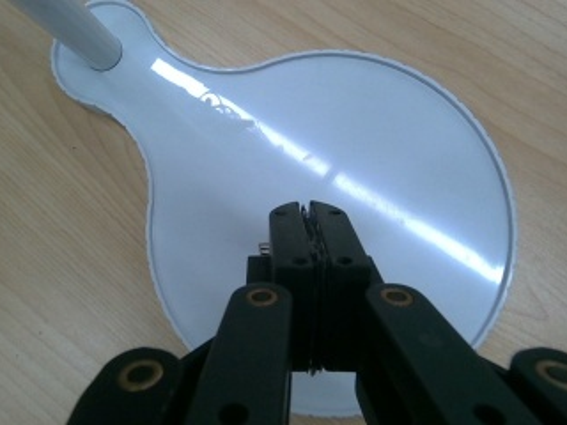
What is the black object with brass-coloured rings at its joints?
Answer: It is a robot gripper with its jaws closed together.
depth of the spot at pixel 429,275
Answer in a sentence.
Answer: The distance from the camera to the spot at pixel 429,275 is 17 centimetres.
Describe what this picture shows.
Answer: A black gripper with closed jaws is held over a shiny, pale, rounded flat piece with a narrower end, where a light-coloured post stands, all on a light wood-grain surface.
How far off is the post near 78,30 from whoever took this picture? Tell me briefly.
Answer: The depth at the post near 78,30 is 17 centimetres.
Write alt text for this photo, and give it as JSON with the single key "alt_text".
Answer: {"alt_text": "Black gripper above a glossy pale base with a post at its narrow end, on a light wood-grain surface"}
